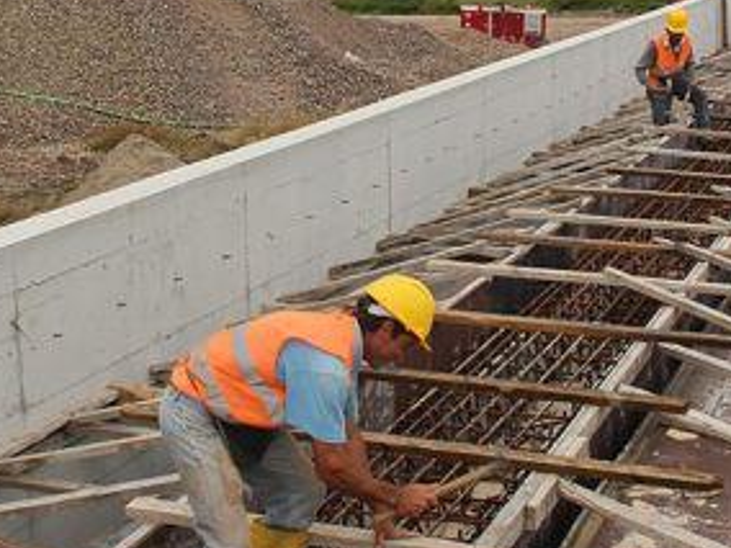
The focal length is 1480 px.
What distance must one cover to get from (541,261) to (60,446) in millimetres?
4052

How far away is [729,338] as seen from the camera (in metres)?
8.21

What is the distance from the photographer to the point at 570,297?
10239 mm

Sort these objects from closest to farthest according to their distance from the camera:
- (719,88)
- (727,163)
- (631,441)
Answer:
(631,441), (727,163), (719,88)

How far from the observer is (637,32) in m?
19.7

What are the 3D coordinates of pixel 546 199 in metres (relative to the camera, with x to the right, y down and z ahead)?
(1.49, -0.62, 12.15)

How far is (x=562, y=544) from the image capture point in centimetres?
667

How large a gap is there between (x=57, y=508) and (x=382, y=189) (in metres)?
5.37

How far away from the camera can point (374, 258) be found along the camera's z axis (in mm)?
10939

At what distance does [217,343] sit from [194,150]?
19593 millimetres

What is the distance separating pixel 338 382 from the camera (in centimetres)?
471

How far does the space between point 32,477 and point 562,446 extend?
267 centimetres

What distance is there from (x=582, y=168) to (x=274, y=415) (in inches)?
341

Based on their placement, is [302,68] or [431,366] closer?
[431,366]

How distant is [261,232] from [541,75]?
643cm

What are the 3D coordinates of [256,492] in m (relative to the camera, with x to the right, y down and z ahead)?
(-0.39, 0.78, 5.38)

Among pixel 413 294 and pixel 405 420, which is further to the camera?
pixel 405 420

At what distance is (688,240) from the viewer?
10762mm

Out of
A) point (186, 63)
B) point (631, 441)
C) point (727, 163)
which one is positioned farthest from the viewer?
point (186, 63)

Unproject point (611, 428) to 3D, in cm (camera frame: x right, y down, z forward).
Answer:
(128, 80, 776)

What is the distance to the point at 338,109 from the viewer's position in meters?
30.8

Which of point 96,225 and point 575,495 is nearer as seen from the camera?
point 575,495

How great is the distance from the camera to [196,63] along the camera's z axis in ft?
104
